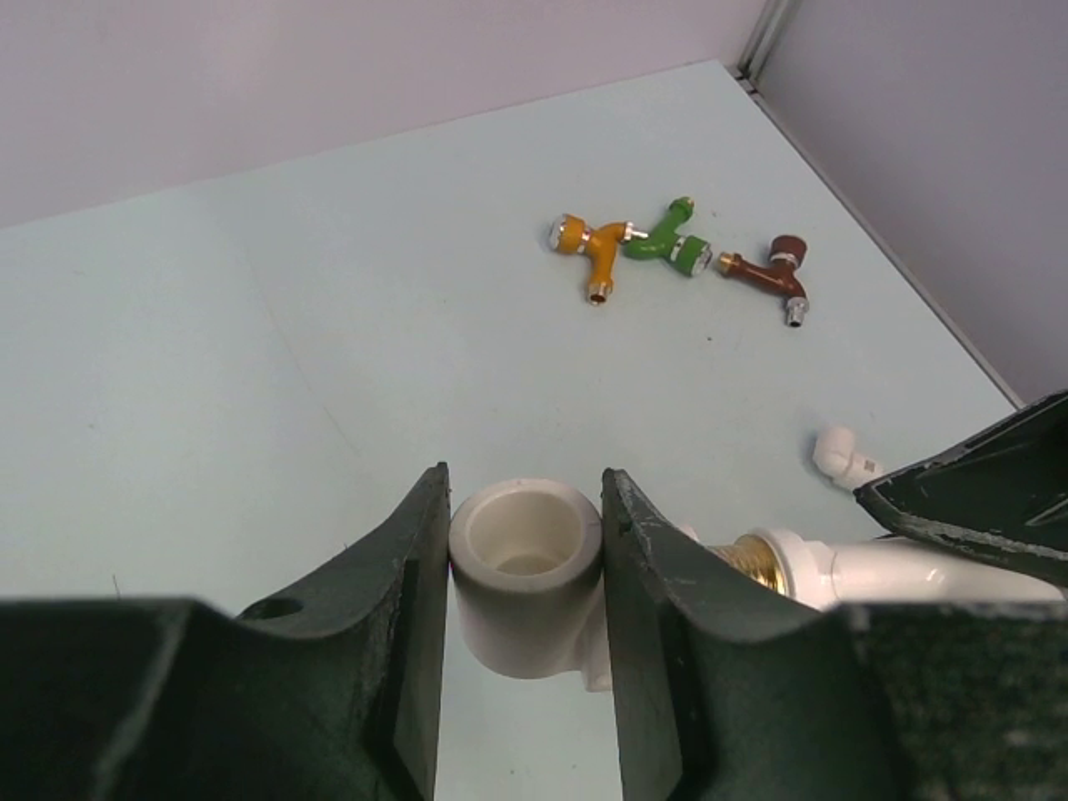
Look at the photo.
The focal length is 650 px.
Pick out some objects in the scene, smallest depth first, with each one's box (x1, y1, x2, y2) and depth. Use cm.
- orange pipe fitting: [549, 214, 634, 305], 67.8 cm
- green pipe fitting: [622, 197, 713, 277], 68.9 cm
- brown pipe fitting: [719, 235, 809, 327], 71.2 cm

